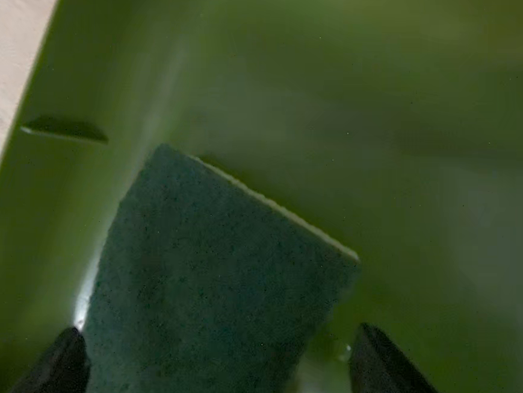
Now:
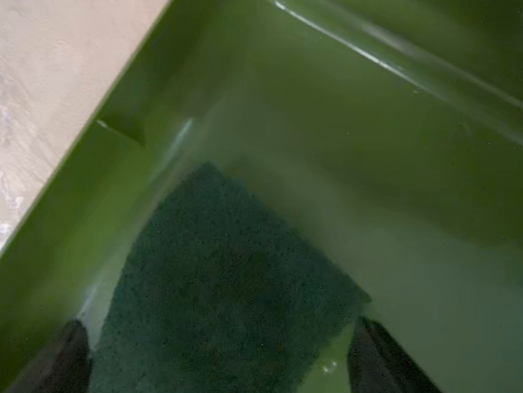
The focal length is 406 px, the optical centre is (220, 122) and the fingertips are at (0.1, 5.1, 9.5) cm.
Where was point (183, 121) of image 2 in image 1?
[145, 104]
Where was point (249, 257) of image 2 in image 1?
[210, 242]
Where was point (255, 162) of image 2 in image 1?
[222, 129]
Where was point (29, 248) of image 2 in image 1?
out of view
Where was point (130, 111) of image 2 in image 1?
[62, 110]
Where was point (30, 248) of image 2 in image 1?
[0, 269]
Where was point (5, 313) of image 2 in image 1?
[0, 334]
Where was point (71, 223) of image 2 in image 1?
[40, 236]
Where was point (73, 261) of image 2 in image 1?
[58, 273]
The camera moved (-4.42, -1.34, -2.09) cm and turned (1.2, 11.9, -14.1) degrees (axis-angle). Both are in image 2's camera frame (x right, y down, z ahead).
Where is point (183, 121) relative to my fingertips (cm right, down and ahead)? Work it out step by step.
In image 1: (145, 104)
Lens distortion: small
Without the rotation = (145, 104) rotated by (-1.2, -11.9, 14.1) degrees = (60, 82)
Disparity in x = 60 − 183 = -123 px
Pixels from centre = 60 − 220 = -160 px
Depth = (focal length × move right − pixels from centre × move ahead) ÷ disparity = (406 × (-4.42) − (-160) × (-2.09)) ÷ (-123) = (-1794.52 − 334.4) ÷ (-123) = -2128.92 ÷ (-123) = 17.3 cm
Right of the camera = (x − centre x) × depth ÷ focal length = (183 − 220) × 17.3 ÷ 406 = -1.6 cm
Down from the camera = (y − centre y) × depth ÷ focal length = (121 − 122) × 17.3 ÷ 406 = 0.0 cm
Offset = (right, down, depth) − fingertips = (-1.6, 0.0, 17.3) − (0.1, 5.1, 9.5) = (-1.7, -5.1, 7.8) cm
If I closed now, would that point be between the fingertips? no
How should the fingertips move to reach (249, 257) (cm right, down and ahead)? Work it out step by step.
In image 1: (210, 242)
Lens distortion: small
Without the rotation = (210, 242) rotated by (-1.2, -11.9, 14.1) degrees = (93, 239)
Disparity in x = 93 − 249 = -156 px
Pixels from centre = 93 − 220 = -127 px
Depth = (focal length × move right − pixels from centre × move ahead) ÷ disparity = (406 × (-4.42) − (-127) × (-2.09)) ÷ (-156) = (-1794.52 − 265.43) ÷ (-156) = -2059.95 ÷ (-156) = 13.2 cm
Right of the camera ≈ 1.0 cm
Down from the camera ≈ 4.1 cm
Offset = (right, down, depth) − fingertips = (1.0, 4.1, 13.2) − (0.1, 5.1, 9.5) = (0.9, -1.0, 3.7) cm
If I closed now, would that point be between the fingertips? no
